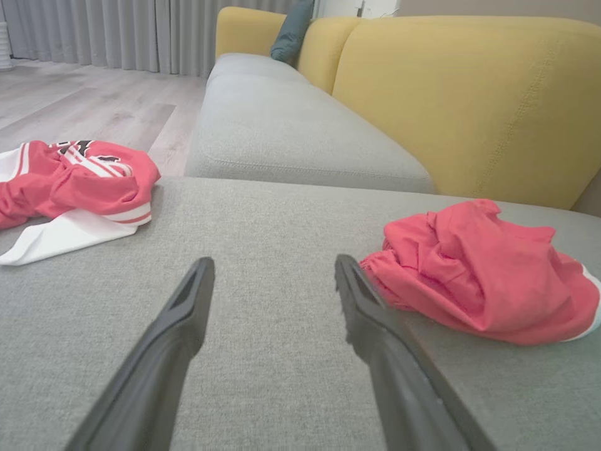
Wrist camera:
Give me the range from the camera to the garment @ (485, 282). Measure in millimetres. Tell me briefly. Approximately 210 millimetres.
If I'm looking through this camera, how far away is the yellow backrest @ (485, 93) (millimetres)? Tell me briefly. Looks like 673 millimetres.
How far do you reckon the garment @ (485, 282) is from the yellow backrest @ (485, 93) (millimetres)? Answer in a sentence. It comes to 618 millimetres.
